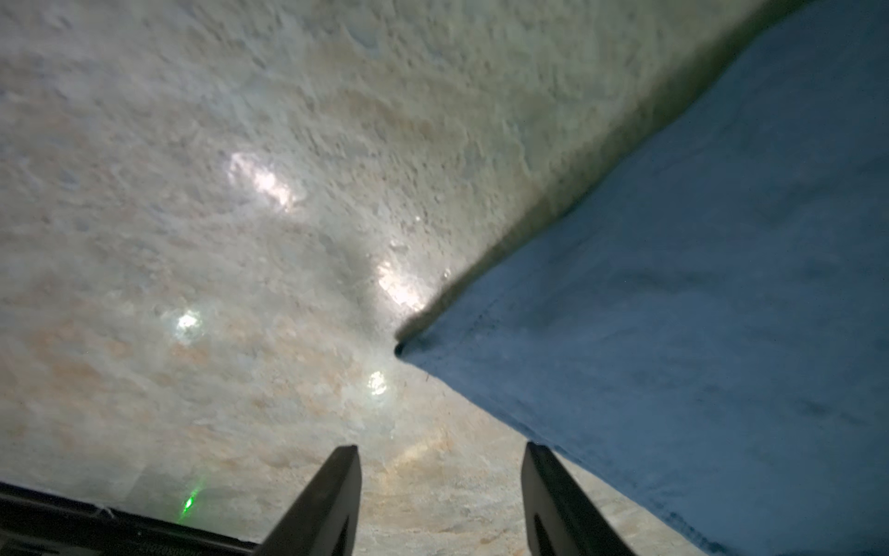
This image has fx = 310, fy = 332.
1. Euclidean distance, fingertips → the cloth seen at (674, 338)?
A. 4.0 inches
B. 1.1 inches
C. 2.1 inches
A.
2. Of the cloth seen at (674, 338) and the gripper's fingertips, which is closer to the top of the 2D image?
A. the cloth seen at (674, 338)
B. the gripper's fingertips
A.
